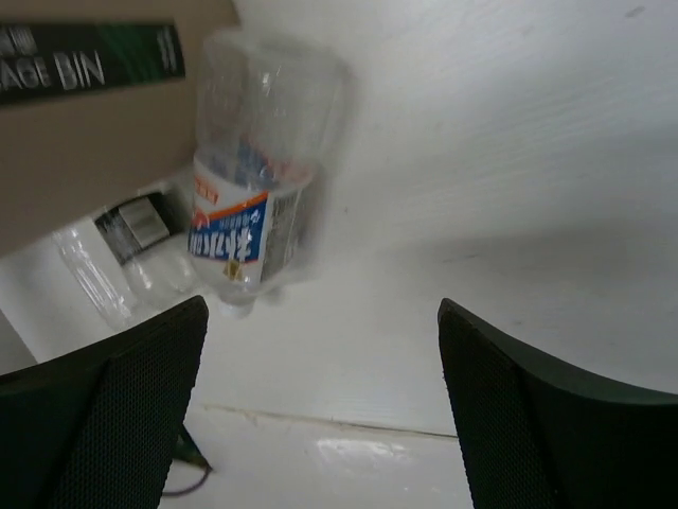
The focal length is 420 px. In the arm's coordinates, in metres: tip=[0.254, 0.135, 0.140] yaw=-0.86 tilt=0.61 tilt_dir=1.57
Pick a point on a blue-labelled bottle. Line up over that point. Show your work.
Blue-labelled bottle: pixel (249, 202)
Spot straight below the gripper: (430, 196)
Offset right in the image: about -0.086 m
Offset up in the image: about 0.001 m
Image right, in the arm's axes = (cos(yaw), sin(yaw)) = (cos(-0.86), sin(-0.86)) = (0.652, -0.758)
Image up, in the arm's axes = (-sin(yaw), cos(yaw)) = (0.758, 0.652)
Move = offset right * image right + offset up * image up = -0.086 * (0.652, -0.758) + 0.001 * (0.758, 0.652) = (-0.055, 0.066) m
Target = tip + move = (0.254, 0.135) + (-0.055, 0.066) = (0.199, 0.201) m
Length of the move = sqrt((-0.055)^2 + 0.066^2) = 0.086 m
Lined up before moving (within 0.02 m)? 0.086 >= 0.02, so no
